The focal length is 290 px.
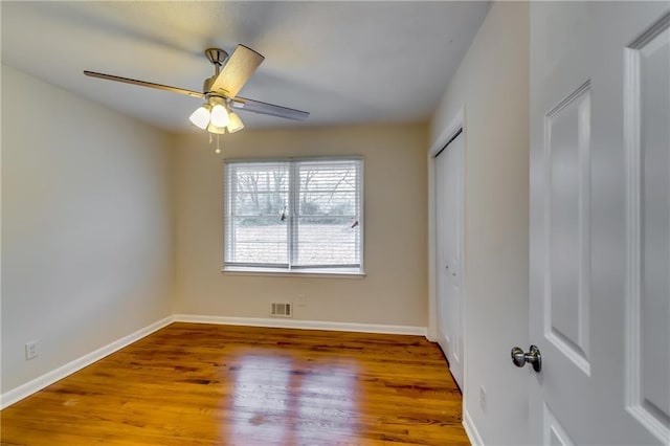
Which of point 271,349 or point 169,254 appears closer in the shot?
point 271,349

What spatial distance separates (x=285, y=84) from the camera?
2285 millimetres

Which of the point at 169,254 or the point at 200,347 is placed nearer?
the point at 200,347

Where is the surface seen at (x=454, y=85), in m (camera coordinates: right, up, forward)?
(0.88, 1.01, 2.10)

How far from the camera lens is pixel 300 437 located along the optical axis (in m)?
1.72

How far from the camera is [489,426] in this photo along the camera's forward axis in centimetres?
146

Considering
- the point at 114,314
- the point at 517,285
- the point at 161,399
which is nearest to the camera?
the point at 517,285

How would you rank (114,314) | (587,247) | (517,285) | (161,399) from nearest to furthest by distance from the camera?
(587,247)
(517,285)
(161,399)
(114,314)

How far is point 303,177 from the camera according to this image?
11.2 feet

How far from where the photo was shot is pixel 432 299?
3078mm

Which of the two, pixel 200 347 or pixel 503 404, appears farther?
pixel 200 347

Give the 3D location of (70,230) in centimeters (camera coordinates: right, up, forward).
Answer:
(-225, -7, 244)

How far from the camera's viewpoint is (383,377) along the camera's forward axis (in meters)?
2.37

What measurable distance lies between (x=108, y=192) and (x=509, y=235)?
3.35 metres

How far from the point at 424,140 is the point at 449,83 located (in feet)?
3.33

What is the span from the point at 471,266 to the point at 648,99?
1419mm

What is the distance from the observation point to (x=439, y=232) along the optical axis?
9.58 feet

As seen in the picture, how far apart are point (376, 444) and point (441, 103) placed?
2.61 m

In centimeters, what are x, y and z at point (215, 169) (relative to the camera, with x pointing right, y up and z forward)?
(-150, 67, 359)

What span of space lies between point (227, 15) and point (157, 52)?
0.68m

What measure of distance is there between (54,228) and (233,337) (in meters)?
1.88

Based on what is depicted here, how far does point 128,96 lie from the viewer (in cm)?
254

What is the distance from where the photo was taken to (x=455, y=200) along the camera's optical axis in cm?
234
